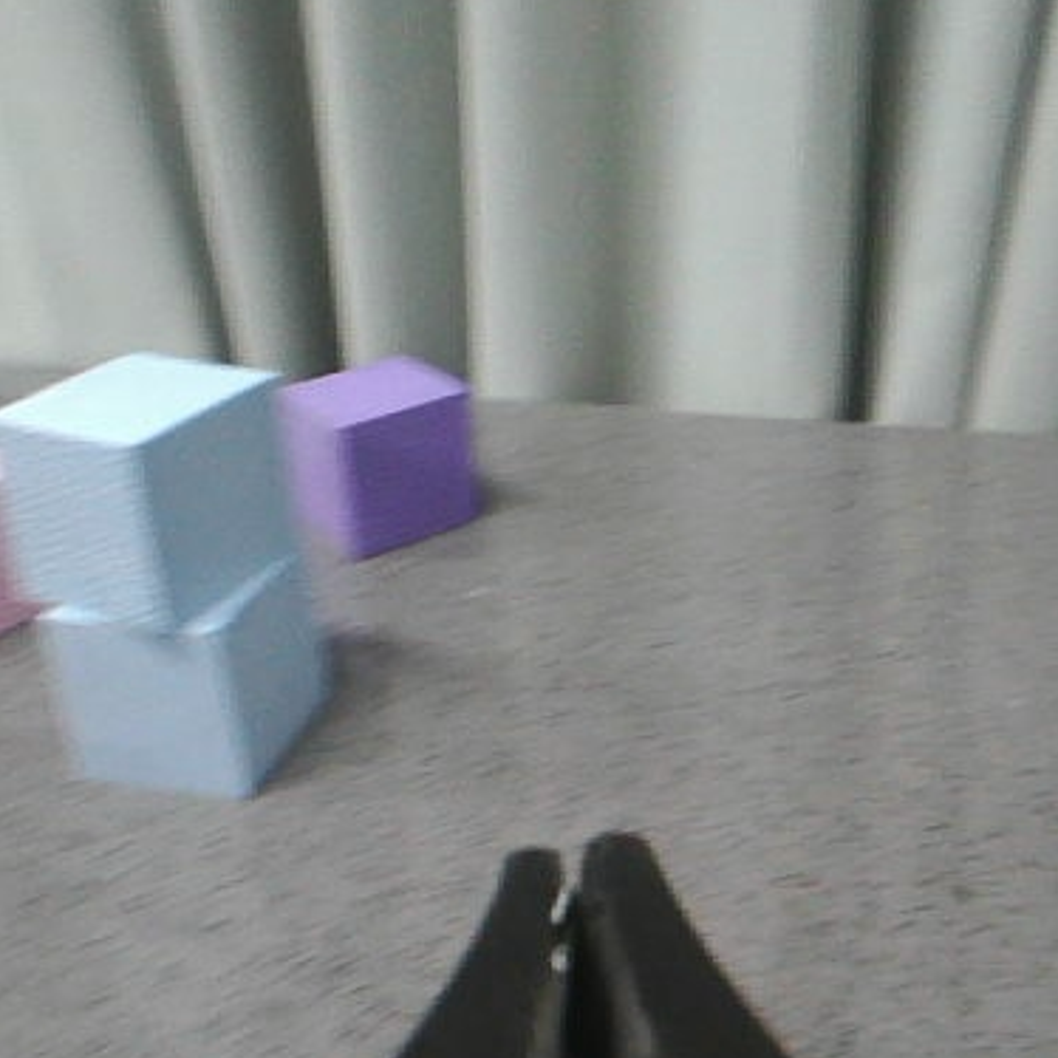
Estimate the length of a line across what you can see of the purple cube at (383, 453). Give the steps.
Physical size ≈ 7.6 cm
Edges: (361, 368), (407, 541)
Size in the image = √((407 − 361)² + (541 − 368)²) = 179 px
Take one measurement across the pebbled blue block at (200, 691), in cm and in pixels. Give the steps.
Physical size ≈ 8.5 cm
Edges: (63, 719), (327, 667)
Size in the image = √((327 − 63)² + (719 − 667)²) = 269 px
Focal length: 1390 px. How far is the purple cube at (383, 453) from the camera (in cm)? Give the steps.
Distance = focal length × physical size ÷ size in the image = 1390 × 7.6 ÷ 179 = 59.0 cm
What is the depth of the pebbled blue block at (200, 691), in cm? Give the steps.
Distance = focal length × physical size ÷ size in the image = 1390 × 8.5 ÷ 269 = 43.9 cm
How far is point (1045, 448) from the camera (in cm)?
63.0
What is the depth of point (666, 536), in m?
0.576
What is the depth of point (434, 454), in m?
0.576
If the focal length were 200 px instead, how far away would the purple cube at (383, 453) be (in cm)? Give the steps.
Distance = focal length × physical size ÷ size in the image = 200 × 7.6 ÷ 179 = 8.5 cm
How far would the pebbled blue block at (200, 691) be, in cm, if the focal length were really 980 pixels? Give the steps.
Distance = focal length × physical size ÷ size in the image = 980 × 8.5 ÷ 269 = 31.0 cm
